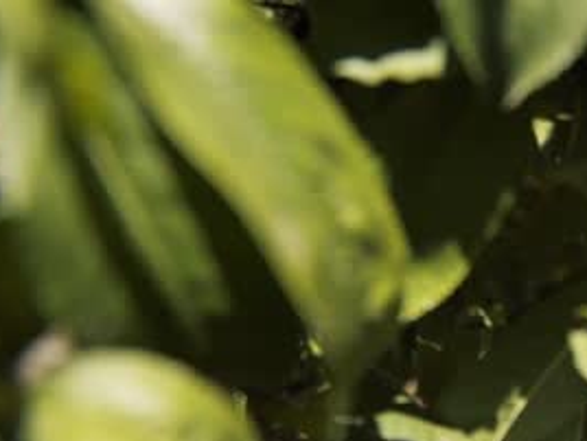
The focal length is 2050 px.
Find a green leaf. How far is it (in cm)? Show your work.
Location: (139, 185)
Opposite edges: (62, 27), (209, 336)
Apparent size = √((209 - 62)² + (336 - 27)²) = 342 px
Actual size ≈ 6.8 cm
Depth = focal length × actual size / apparent size = 2050 × 6.8 / 342 = 40.8 cm
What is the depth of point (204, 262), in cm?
42.6
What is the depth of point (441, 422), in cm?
53.3
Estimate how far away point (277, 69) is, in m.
0.398
